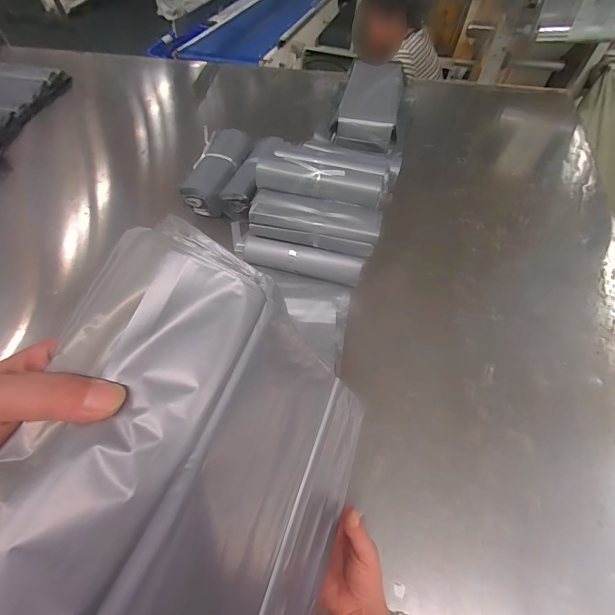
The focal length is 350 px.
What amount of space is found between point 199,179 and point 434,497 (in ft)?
2.45

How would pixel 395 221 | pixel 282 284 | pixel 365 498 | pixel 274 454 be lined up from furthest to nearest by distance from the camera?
pixel 395 221 > pixel 282 284 > pixel 365 498 > pixel 274 454

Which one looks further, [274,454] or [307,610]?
[307,610]

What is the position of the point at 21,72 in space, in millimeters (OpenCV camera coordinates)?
(-946, -776, 1161)

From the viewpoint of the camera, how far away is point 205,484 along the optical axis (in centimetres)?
19.1

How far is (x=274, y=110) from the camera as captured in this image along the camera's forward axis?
46.88 inches

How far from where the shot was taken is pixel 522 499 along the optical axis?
1.652ft

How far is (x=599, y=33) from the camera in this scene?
0.95 m

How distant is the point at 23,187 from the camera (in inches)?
40.92

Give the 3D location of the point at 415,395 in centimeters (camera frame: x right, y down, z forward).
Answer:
(17.4, 14.2, 56.8)

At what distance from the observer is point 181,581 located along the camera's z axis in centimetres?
18.6

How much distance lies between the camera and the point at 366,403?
22.14 inches

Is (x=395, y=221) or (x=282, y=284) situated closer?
(x=282, y=284)

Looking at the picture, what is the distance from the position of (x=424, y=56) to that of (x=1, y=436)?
189.0cm

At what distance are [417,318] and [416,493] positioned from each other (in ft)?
0.97

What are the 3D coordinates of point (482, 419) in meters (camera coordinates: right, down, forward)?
(0.278, 0.179, 0.560)

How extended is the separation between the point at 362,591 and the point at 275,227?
1.765 feet

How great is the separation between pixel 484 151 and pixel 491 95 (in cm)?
17.0

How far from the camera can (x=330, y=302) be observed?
2.151ft

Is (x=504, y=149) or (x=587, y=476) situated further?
(x=504, y=149)

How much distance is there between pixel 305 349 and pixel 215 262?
0.351ft

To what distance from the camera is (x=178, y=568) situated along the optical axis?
0.601ft

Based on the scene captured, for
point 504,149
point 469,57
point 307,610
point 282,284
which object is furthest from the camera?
point 469,57
